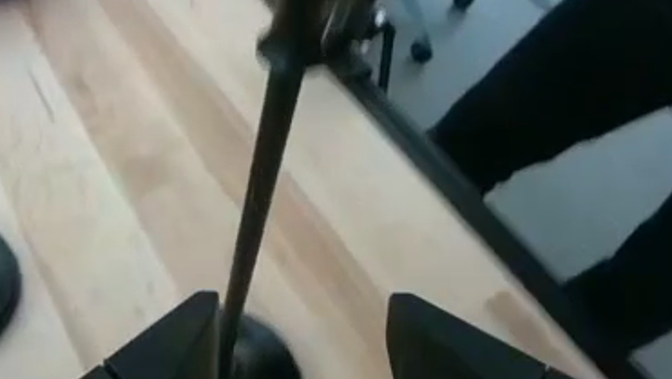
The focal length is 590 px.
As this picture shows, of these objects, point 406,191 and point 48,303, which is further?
point 406,191

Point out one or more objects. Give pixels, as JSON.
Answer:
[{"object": "thin stem", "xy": [261, 209]}]

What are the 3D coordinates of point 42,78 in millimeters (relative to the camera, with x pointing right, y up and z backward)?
(-167, 63, -316)

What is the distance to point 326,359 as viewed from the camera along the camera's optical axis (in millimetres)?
265

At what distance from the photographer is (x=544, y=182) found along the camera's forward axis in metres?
1.566

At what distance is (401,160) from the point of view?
1.136ft

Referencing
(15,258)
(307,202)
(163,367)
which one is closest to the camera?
(163,367)

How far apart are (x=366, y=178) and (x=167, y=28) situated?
0.162 meters

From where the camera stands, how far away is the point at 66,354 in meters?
0.235

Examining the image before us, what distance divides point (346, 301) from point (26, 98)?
0.205 meters

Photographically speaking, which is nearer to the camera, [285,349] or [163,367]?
[163,367]

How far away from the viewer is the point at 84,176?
11.38 inches

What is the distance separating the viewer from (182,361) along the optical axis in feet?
0.239

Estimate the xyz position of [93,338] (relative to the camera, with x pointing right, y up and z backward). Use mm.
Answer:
(-106, -65, -243)

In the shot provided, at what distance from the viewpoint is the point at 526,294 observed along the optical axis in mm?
318

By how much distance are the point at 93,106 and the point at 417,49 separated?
5.032 feet

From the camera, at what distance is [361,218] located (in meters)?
0.319

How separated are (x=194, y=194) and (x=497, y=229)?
16.5 centimetres
